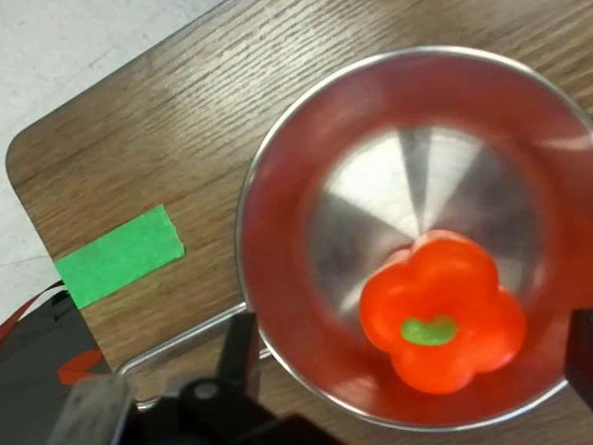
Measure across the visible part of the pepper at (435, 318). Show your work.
True size ≈ 4.8 cm
Endpoints: (385, 352), (498, 277)
Apparent size = √((498 − 385)² + (352 − 277)²) = 136 px
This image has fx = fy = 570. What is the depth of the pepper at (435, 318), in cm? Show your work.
Distance from the camera = focal length × true size / apparent size = 570 × 4.8 / 136 = 20.1 cm
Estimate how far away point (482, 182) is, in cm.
23.0
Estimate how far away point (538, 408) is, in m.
0.257
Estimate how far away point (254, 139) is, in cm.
24.8
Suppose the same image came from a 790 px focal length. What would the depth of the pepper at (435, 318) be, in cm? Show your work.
Distance from the camera = focal length × true size / apparent size = 790 × 4.8 / 136 = 27.9 cm
